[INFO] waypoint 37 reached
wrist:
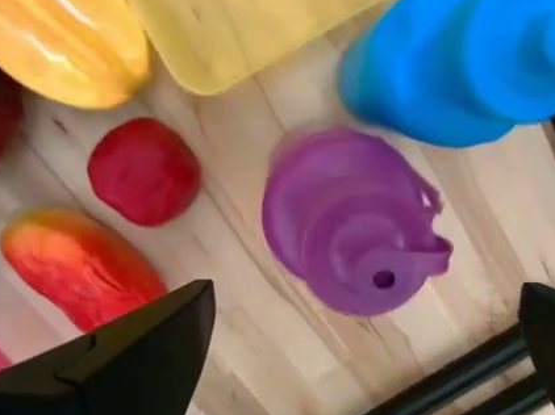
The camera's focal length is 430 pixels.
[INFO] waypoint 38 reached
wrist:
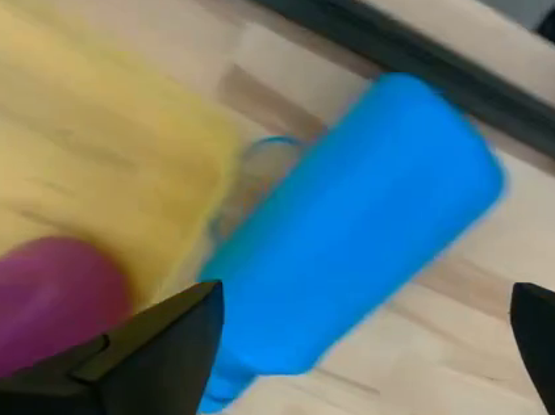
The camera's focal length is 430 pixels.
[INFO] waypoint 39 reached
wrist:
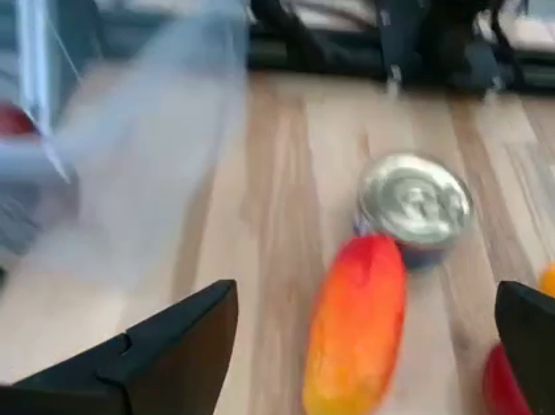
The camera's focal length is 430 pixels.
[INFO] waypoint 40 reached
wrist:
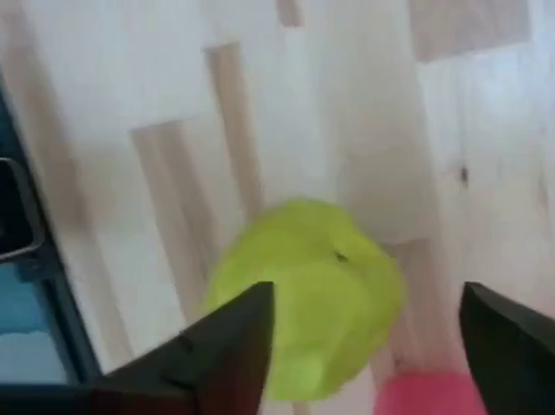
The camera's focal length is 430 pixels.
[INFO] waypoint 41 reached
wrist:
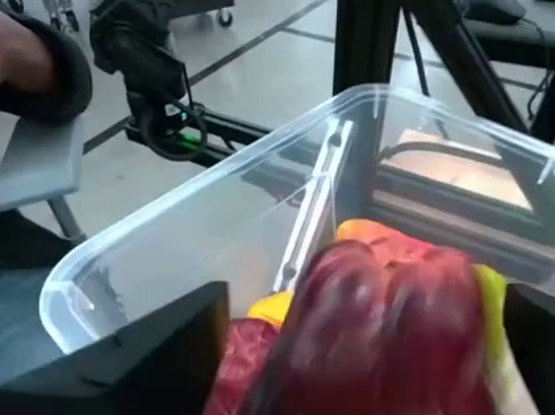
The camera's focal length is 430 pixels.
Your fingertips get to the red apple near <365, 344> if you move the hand 0.1 centimeters left, 1.1 centimeters down and 0.4 centimeters back.
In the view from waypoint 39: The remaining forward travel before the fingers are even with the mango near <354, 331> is 10.5 centimeters.
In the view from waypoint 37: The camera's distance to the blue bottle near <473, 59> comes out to 12.9 centimeters.
